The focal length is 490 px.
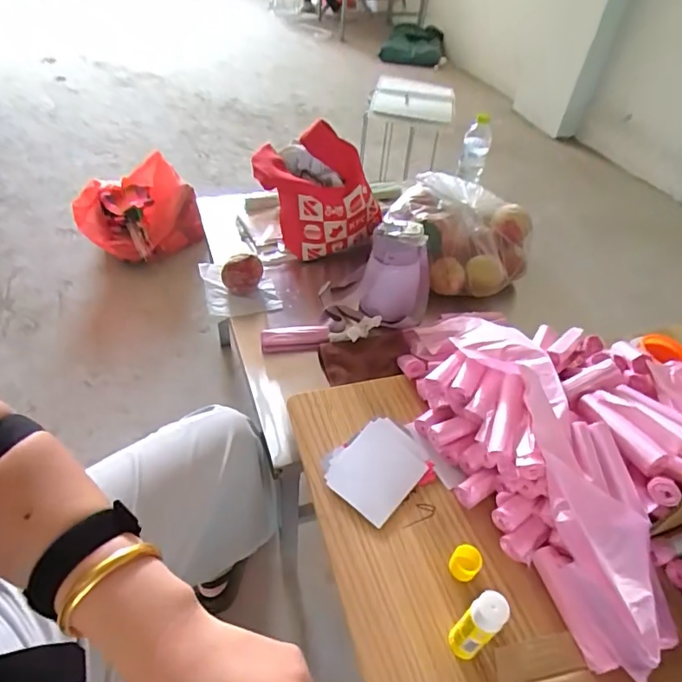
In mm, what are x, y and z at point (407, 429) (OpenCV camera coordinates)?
(91, 122, 679)

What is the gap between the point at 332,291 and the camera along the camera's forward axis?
981 millimetres

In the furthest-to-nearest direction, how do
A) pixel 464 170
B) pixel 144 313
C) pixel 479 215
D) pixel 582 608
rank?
1. pixel 144 313
2. pixel 464 170
3. pixel 479 215
4. pixel 582 608

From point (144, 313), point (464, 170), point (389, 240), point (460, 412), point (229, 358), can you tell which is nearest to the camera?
point (460, 412)

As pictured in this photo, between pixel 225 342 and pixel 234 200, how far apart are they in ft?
1.55

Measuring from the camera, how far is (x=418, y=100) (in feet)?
7.18

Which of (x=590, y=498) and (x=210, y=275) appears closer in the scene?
(x=590, y=498)

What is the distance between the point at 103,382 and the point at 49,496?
4.126 feet

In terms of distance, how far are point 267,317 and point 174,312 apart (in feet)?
2.83

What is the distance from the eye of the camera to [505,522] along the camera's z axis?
22.18 inches

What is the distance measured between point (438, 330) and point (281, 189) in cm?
46.6

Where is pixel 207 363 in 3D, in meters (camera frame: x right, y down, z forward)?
(-0.403, 0.067, 1.482)

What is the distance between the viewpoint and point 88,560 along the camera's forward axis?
29.6 cm

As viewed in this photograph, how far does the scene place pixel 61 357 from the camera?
5.126 ft

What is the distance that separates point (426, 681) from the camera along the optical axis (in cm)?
47.4

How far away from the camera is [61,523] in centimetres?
31.0

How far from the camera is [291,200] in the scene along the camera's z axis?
104.9 cm

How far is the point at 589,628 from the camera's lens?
490 millimetres

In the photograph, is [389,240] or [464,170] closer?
[389,240]

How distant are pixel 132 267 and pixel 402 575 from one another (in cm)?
183.8

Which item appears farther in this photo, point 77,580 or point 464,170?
point 464,170

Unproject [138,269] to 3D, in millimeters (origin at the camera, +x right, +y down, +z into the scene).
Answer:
(-823, -291, 2003)

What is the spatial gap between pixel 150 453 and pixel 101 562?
0.31 m
